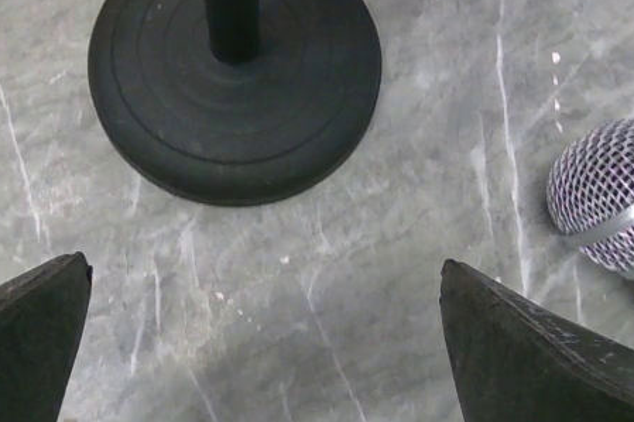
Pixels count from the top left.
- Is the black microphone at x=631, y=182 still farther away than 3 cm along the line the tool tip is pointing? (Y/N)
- Y
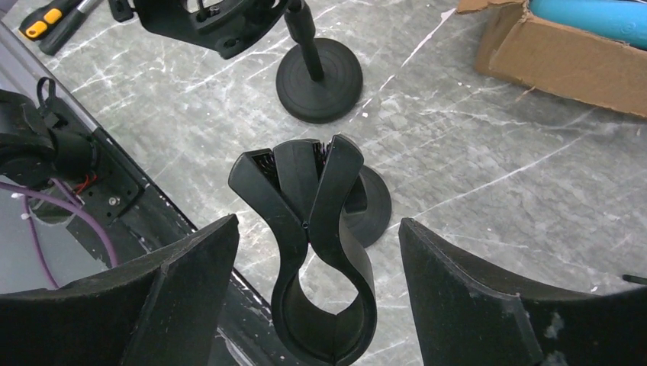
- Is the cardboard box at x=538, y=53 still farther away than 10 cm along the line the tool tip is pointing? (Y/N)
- Y
